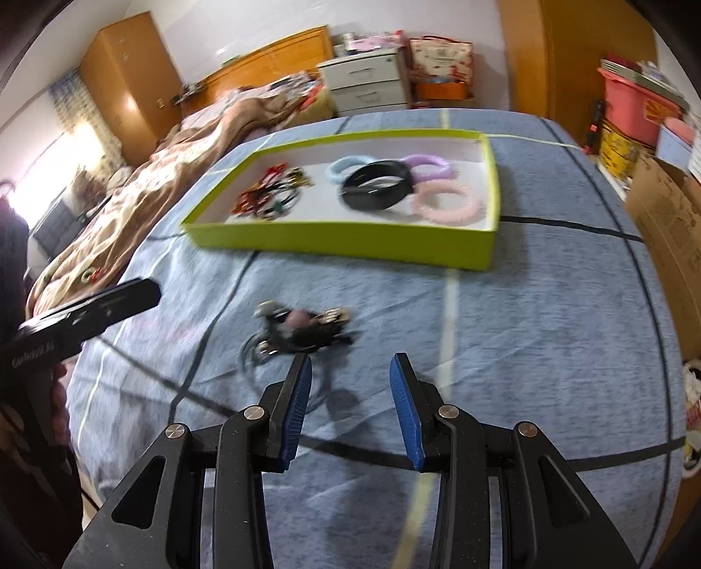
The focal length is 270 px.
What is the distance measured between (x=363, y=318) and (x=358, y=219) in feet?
0.293

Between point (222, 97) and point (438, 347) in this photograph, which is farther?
point (222, 97)

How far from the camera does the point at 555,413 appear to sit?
9.1 centimetres

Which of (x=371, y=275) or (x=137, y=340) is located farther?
(x=137, y=340)

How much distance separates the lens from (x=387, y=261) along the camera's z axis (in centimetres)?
17.4

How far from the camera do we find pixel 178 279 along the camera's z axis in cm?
23.1

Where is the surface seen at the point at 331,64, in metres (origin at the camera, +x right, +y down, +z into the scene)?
(-0.081, -1.118, 0.957)

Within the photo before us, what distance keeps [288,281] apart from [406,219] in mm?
97

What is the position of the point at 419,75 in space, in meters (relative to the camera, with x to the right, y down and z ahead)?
(0.400, -1.231, 1.111)

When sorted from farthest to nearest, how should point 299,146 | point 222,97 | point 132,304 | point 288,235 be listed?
point 222,97
point 299,146
point 288,235
point 132,304

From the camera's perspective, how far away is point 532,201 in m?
0.172

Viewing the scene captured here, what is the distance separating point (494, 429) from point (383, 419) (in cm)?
5.7

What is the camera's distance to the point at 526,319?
12.4 cm

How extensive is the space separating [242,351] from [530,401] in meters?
0.166

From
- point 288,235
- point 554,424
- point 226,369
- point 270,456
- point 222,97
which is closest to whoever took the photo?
point 270,456

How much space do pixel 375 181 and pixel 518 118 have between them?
273 millimetres

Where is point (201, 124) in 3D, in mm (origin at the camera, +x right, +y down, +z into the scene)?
(-1033, -1199, 1413)

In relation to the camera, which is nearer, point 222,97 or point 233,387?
point 233,387

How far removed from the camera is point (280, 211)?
23.7 cm

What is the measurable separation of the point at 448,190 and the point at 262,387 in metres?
0.197

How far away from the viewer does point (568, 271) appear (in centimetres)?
13.0

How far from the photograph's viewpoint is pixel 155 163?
1118mm

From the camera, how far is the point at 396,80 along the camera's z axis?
3.198 feet
